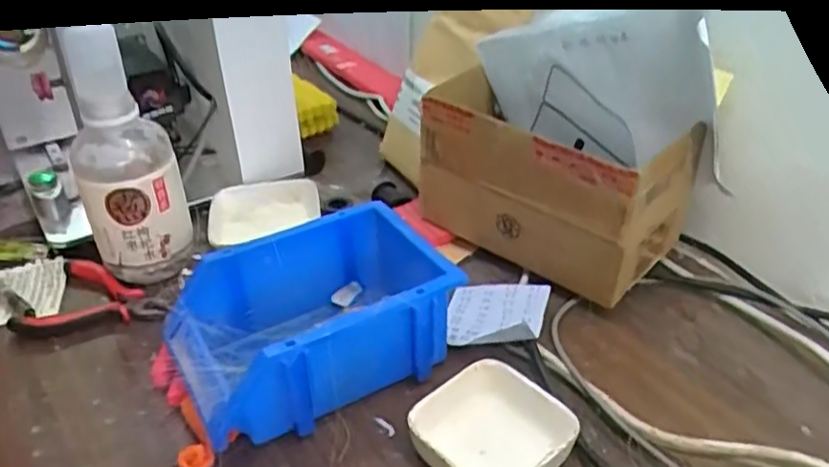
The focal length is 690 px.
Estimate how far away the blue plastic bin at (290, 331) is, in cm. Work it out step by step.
Edge pixels: (187, 391), (459, 268)
Physical span parallel to the image plane: about 21.0 cm
Span in pixels = sqrt((459 - 187)^2 + (391 - 268)^2) = 299 px
Distance from the camera = focal length * physical span / span in pixels = 690 * 21.0 / 299 = 48.5 cm
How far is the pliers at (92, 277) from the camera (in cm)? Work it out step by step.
Edge pixels: (8, 305), (144, 290)
Physical span parallel to the image plane: about 11.0 cm
Span in pixels = sqrt((144 - 8)^2 + (305 - 290)^2) = 137 px
Distance from the camera = focal length * physical span / span in pixels = 690 * 11.0 / 137 = 55.4 cm
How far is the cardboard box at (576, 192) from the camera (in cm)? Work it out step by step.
Edge pixels: (421, 153), (685, 222)
Physical span parallel to the image plane: about 22.7 cm
Span in pixels = sqrt((685 - 421)^2 + (222 - 153)^2) = 273 px
Distance from the camera = focal length * physical span / span in pixels = 690 * 22.7 / 273 = 57.4 cm
